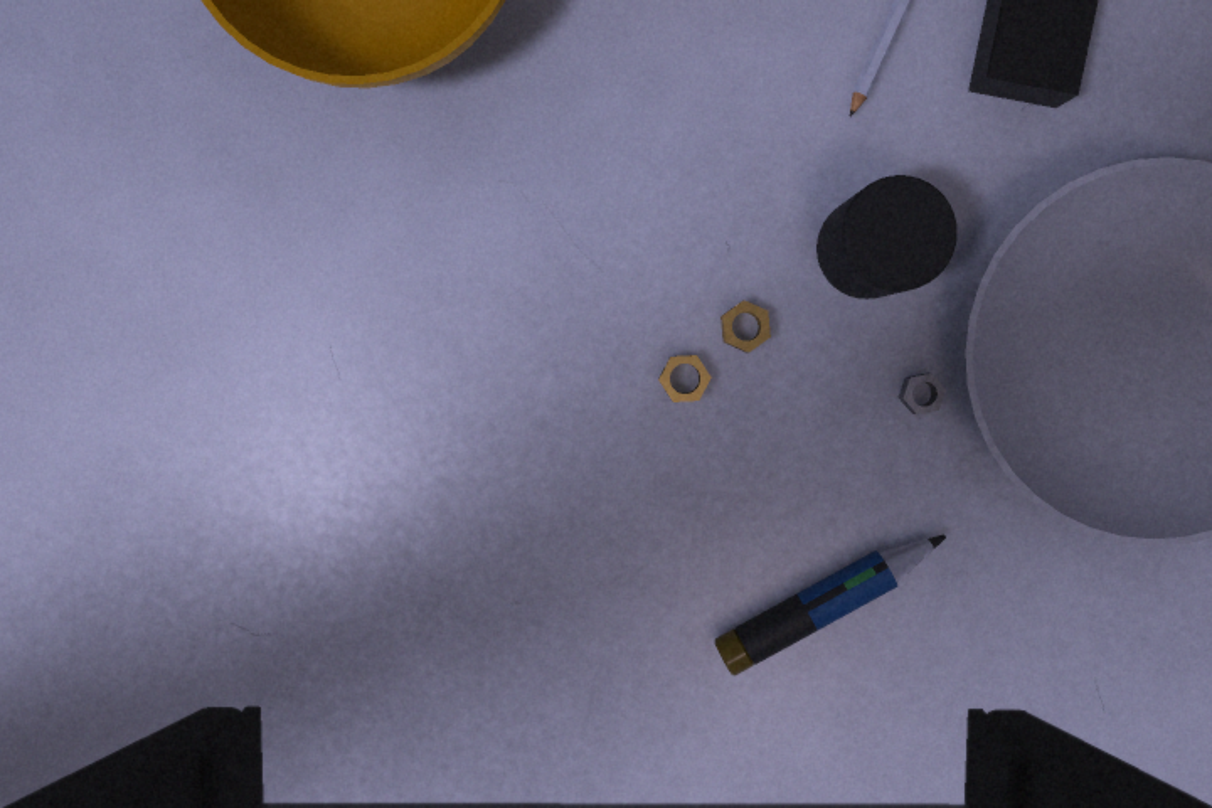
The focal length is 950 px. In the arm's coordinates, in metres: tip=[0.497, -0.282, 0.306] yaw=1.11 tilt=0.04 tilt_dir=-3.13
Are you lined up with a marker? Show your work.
Marker: pixel (820, 605)
Going straight down, the gripper lands at: (628, 482)
Offset right in the image ≈ 0.081 m
Offset up in the image ≈ -0.049 m
Image right, in the arm's axes = (cos(yaw), sin(yaw)) = (cos(1.11), sin(1.11)) = (0.445, 0.896)
Image up, in the arm's axes = (-sin(yaw), cos(yaw)) = (-0.896, 0.445)
Move = offset right × image right + offset up × image up = 0.081 × (0.445, 0.896) + (-0.049) × (-0.896, 0.445) = (0.080, 0.051) m
Target = tip + move = (0.497, -0.282) + (0.080, 0.051) = (0.577, -0.231) m
Distance to move = √(0.080² + 0.051²) = 0.095 m
Lined up (within 0.02 m)? 0.095 ≥ 0.02, so no
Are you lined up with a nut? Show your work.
Nut: pixel (696, 391)
Going straight down, the gripper lands at: (628, 482)
Offset right in the image ≈ 0.029 m
Offset up in the image ≈ 0.040 m
Image right, in the arm's axes = (cos(yaw), sin(yaw)) = (cos(1.11), sin(1.11)) = (0.445, 0.896)
Image up, in the arm's axes = (-sin(yaw), cos(yaw)) = (-0.896, 0.445)
Move = offset right × image right + offset up × image up = 0.029 × (0.445, 0.896) + 0.040 × (-0.896, 0.445) = (-0.023, 0.044) m
Target = tip + move = (0.497, -0.282) + (-0.023, 0.044) = (0.474, -0.238) m
Distance to move = √((-0.023)² + 0.044²) = 0.050 m
Lined up (within 0.02 m)? 0.050 ≥ 0.02, so no
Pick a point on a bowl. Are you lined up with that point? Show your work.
Bowl: pixel (1158, 352)
Going straight down, the gripper lands at: (628, 482)
Offset right in the image ≈ 0.226 m
Offset up in the image ≈ 0.057 m
Image right, in the arm's axes = (cos(yaw), sin(yaw)) = (cos(1.11), sin(1.11)) = (0.445, 0.896)
Image up, in the arm's axes = (-sin(yaw), cos(yaw)) = (-0.896, 0.445)
Move = offset right × image right + offset up × image up = 0.226 × (0.445, 0.896) + 0.057 × (-0.896, 0.445) = (0.049, 0.228) m
Target = tip + move = (0.497, -0.282) + (0.049, 0.228) = (0.546, -0.054) m
Distance to move = √(0.049² + 0.228²) = 0.233 m
Lined up (within 0.02 m)? 0.233 ≥ 0.02, so no
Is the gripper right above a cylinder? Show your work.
Cylinder: pixel (887, 238)
Going straight down, the gripper lands at: (628, 482)
Offset right in the image ≈ 0.098 m
Offset up in the image ≈ 0.100 m
Image right, in the arm's axes = (cos(yaw), sin(yaw)) = (cos(1.11), sin(1.11)) = (0.445, 0.896)
Image up, in the arm's axes = (-sin(yaw), cos(yaw)) = (-0.896, 0.445)
Move = offset right × image right + offset up × image up = 0.098 × (0.445, 0.896) + 0.100 × (-0.896, 0.445) = (-0.046, 0.132) m
Target = tip + move = (0.497, -0.282) + (-0.046, 0.132) = (0.451, -0.150) m
Distance to move = √((-0.046)² + 0.132²) = 0.140 m
Lined up (within 0.02 m)? 0.140 ≥ 0.02, so no
